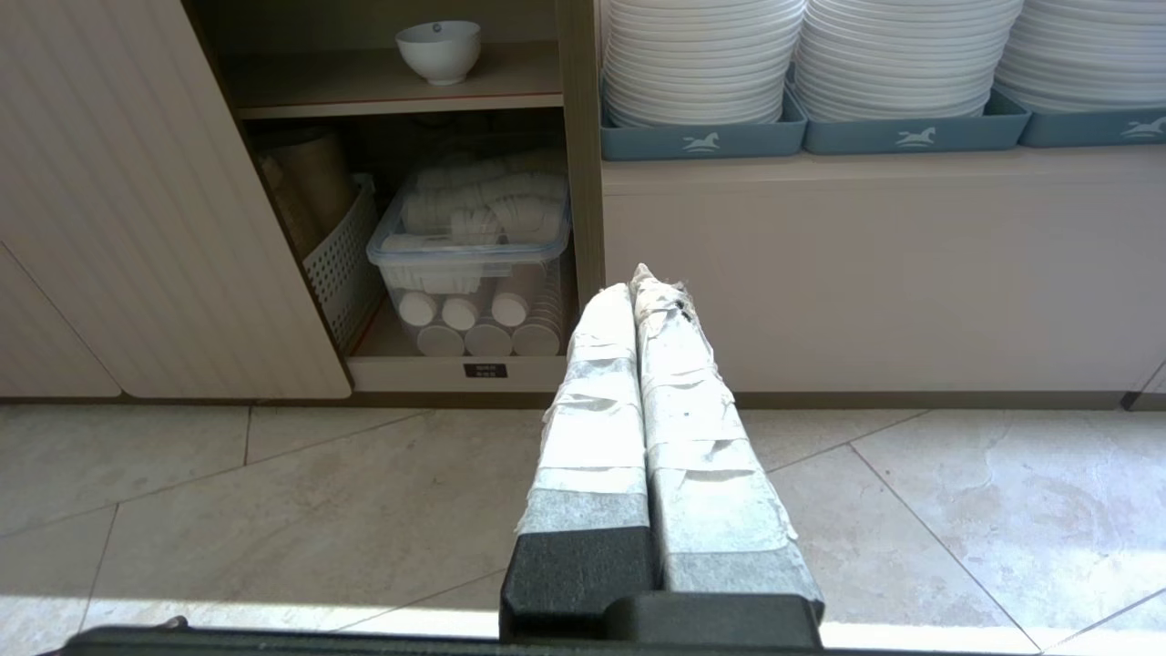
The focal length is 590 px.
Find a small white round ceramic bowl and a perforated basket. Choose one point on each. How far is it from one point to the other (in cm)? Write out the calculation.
Small white round ceramic bowl: at (439, 46), depth: about 75.8 cm
Perforated basket: at (342, 274), depth: about 100.6 cm
Difference across the image: about 35.5 cm
Depth difference = 100.6 - 75.8 = 24.8 cm
Total distance = sqrt(difference across the image^2 + depth difference^2) = sqrt(35.5^2 + 24.8^2) = 43.3 cm
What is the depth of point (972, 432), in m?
0.92
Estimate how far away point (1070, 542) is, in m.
0.78
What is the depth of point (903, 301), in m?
0.85
